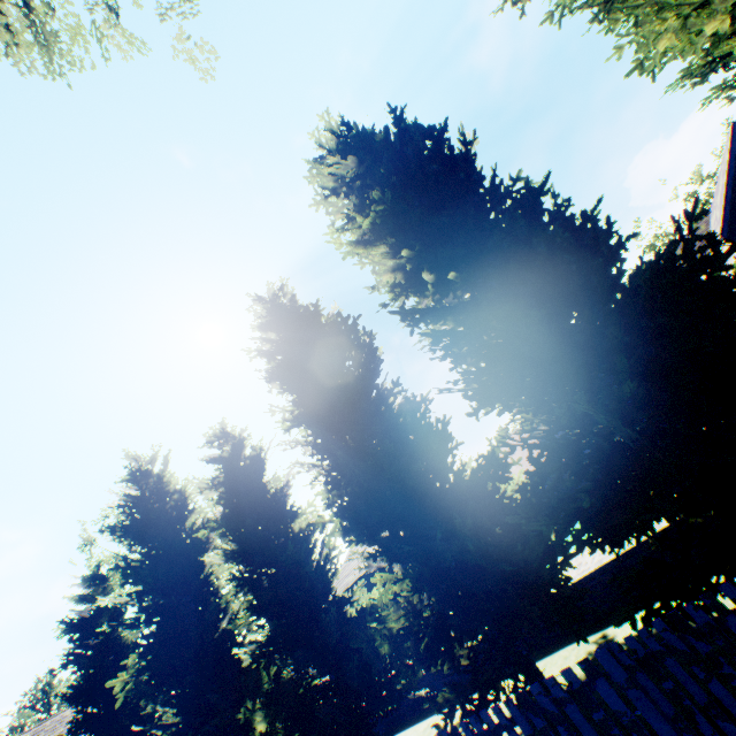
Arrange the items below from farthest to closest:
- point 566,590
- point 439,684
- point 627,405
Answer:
point 439,684, point 566,590, point 627,405

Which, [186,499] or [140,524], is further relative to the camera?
[186,499]

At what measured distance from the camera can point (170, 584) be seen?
13641mm

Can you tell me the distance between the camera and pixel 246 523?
36.2ft

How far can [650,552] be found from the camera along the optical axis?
309 inches

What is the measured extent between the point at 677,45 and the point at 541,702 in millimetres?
10638

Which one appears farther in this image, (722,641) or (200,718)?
(200,718)

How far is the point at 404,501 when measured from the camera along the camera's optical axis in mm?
7824

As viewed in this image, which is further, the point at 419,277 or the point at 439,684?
the point at 439,684

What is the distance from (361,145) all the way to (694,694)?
382 inches

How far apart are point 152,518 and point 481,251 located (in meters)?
15.7

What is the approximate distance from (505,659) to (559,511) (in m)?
3.28

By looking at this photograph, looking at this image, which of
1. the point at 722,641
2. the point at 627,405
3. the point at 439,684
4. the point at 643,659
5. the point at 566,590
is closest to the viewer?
the point at 722,641

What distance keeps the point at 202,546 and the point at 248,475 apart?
6266mm

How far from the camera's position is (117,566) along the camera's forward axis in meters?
13.2

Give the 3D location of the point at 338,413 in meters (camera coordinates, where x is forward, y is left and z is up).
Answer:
(9.37, 0.75, -1.16)

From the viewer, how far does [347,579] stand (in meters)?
48.1

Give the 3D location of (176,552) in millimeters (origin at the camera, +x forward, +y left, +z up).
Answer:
(13359, 6951, -6701)

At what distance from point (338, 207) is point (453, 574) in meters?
8.18

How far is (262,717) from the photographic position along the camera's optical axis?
866 cm

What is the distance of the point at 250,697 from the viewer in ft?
36.0

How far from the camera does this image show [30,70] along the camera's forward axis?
7227mm

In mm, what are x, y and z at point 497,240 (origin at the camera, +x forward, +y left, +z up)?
(5211, -1832, 1799)
